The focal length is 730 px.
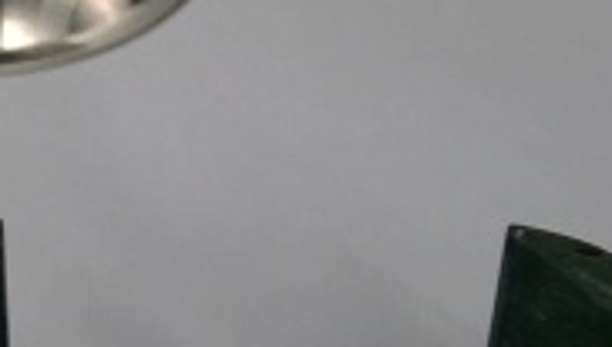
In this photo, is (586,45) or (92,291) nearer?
(92,291)

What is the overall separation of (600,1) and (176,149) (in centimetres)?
15.6

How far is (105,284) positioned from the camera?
180 millimetres

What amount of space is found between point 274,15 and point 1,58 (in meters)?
0.095

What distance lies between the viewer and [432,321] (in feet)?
0.587

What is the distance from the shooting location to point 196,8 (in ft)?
0.861

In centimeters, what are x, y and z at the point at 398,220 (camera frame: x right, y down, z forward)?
(2.3, 1.3, 20.0)

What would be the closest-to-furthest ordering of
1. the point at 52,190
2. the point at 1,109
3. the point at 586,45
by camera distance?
the point at 52,190 → the point at 1,109 → the point at 586,45

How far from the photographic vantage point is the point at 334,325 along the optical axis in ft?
0.578

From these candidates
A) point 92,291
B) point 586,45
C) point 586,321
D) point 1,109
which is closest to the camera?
point 586,321

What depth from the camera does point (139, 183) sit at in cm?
20.4

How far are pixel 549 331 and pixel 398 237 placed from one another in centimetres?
10.7

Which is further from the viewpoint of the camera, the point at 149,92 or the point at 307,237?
the point at 149,92

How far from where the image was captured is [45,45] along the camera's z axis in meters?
0.242

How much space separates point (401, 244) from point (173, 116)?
8.0 centimetres

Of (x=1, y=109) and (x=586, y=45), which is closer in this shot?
(x=1, y=109)

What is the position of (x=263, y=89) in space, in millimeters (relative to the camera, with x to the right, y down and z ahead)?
(-14, -26, 234)

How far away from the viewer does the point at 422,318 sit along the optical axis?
0.589ft

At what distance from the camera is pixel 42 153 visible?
0.210 metres

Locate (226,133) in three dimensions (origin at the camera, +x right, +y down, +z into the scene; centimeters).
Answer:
(-2.4, -1.2, 21.9)

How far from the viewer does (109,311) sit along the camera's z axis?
0.175m
